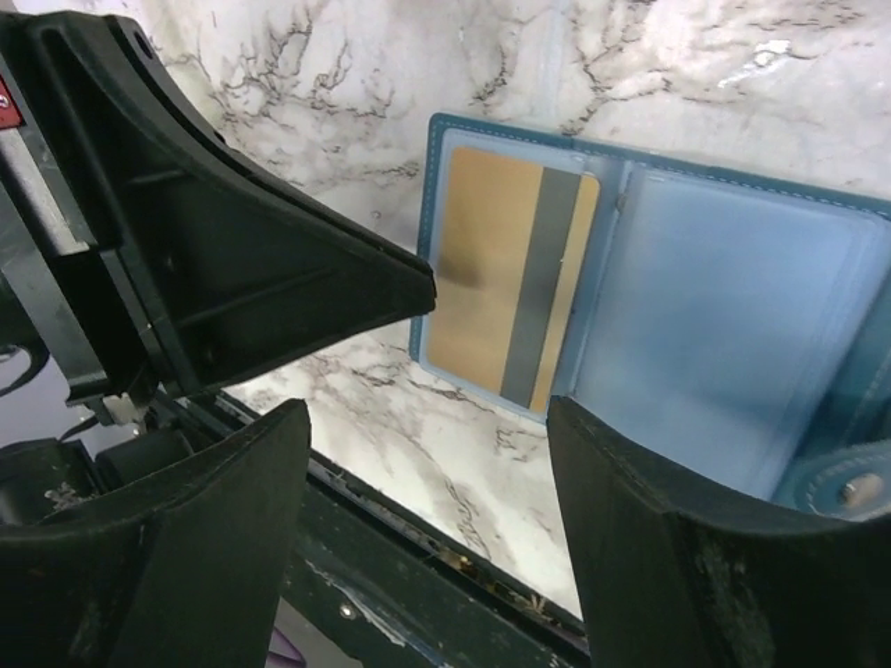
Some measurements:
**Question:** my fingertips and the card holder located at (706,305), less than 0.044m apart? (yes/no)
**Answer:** No.

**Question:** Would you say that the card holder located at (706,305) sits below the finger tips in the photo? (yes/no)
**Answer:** No.

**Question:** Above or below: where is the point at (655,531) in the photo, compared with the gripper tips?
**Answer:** Below.

